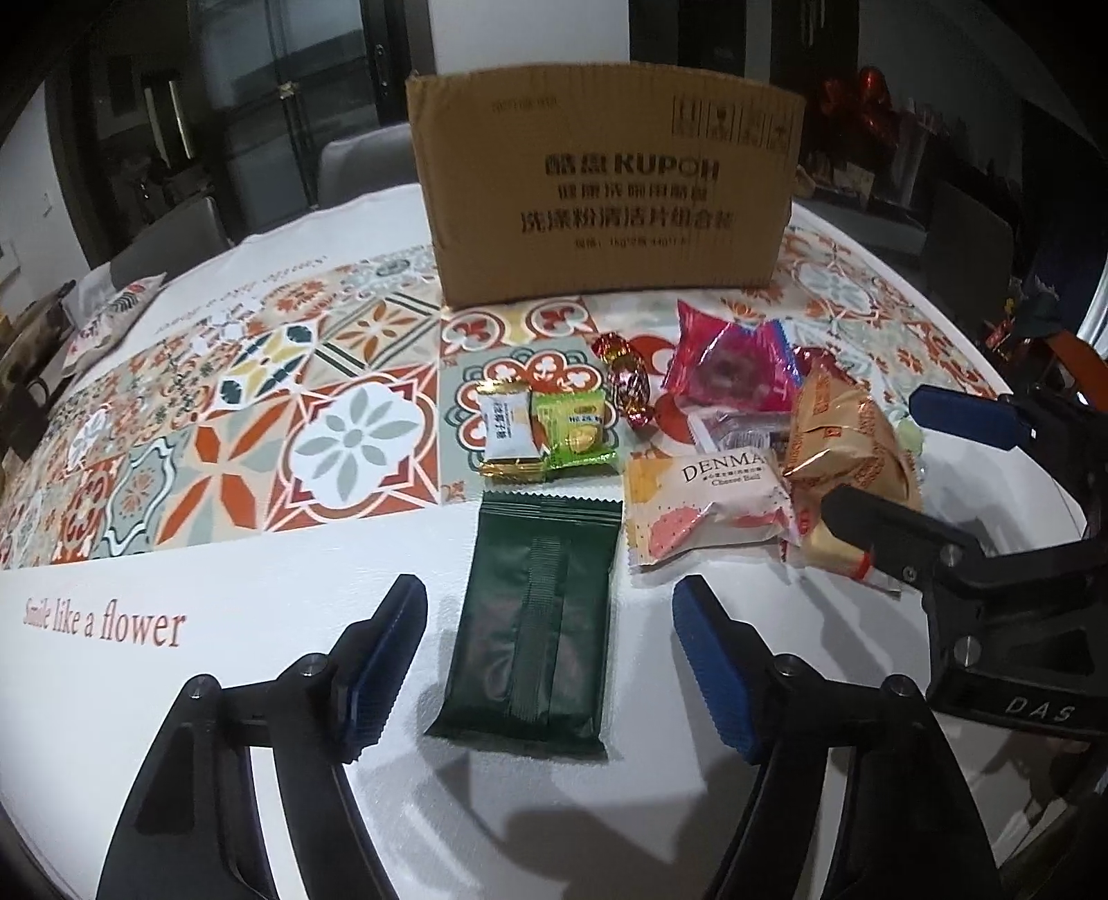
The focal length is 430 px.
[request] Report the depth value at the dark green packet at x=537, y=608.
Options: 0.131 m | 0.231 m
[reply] 0.131 m
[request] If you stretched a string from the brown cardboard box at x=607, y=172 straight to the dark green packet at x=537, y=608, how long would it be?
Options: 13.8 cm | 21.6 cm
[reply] 21.6 cm
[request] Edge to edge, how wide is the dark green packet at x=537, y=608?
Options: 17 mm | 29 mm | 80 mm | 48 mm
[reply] 48 mm
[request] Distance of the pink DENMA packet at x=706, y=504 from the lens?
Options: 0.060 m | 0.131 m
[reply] 0.131 m
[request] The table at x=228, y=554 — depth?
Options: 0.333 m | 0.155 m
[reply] 0.155 m
